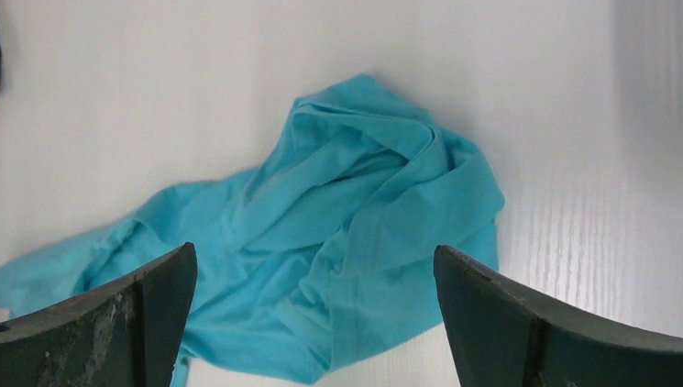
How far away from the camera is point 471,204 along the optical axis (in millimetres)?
249

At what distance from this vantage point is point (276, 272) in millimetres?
308

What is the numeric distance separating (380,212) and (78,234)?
319mm

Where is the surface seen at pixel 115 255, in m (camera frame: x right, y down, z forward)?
(-0.205, 0.056, 0.348)

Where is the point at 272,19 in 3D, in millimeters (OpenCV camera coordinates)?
(-55, -138, 313)

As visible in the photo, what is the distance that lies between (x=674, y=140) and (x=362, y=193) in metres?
0.182

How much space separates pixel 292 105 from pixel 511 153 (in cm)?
15.9

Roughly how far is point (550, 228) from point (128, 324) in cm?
24.2

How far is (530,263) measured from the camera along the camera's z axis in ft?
0.839

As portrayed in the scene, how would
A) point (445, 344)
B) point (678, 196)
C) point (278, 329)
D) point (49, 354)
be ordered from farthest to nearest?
point (278, 329)
point (445, 344)
point (678, 196)
point (49, 354)

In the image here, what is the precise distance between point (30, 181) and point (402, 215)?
403mm

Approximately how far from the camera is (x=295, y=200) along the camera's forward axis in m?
0.277

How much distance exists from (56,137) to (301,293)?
1.022 ft

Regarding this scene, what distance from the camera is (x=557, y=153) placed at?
0.250 m

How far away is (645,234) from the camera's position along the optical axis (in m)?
0.236

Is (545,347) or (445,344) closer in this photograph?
(545,347)

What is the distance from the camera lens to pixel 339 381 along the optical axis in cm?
29.7

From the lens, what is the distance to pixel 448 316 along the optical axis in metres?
0.132

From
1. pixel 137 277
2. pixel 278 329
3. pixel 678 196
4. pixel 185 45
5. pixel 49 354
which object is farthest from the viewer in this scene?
pixel 185 45

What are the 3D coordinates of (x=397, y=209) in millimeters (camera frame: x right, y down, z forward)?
(35, 10, 250)

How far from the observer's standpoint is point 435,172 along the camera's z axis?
0.832 ft

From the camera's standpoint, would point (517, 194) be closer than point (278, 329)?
Yes

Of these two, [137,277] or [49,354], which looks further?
[137,277]
